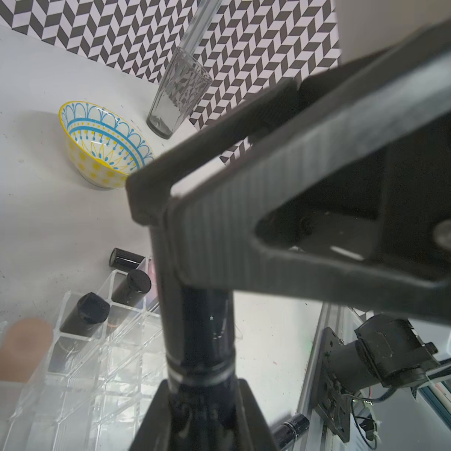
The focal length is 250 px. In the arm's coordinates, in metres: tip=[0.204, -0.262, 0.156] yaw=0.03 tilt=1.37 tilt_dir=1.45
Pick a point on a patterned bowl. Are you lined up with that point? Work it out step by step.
Patterned bowl: at (102, 145)
Going straight down, the gripper lands at: (196, 385)
Offset right in the image: about -0.084 m
Offset up in the image: about 0.319 m
Image right, in the arm's axes = (cos(yaw), sin(yaw)) = (cos(0.03), sin(0.03)) = (1.000, 0.030)
Image up, in the arm's axes = (-sin(yaw), cos(yaw)) = (-0.030, 1.000)
Move = offset right * image right + offset up * image up = -0.084 * (1.000, 0.030) + 0.319 * (-0.030, 1.000) = (-0.094, 0.316) m
New position = tip + move = (0.204, -0.262) + (-0.094, 0.316) = (0.110, 0.054) m
Distance to move = sqrt((-0.094)^2 + 0.316^2) = 0.330 m
Lined up (within 0.02 m)? 0.330 >= 0.02, so no
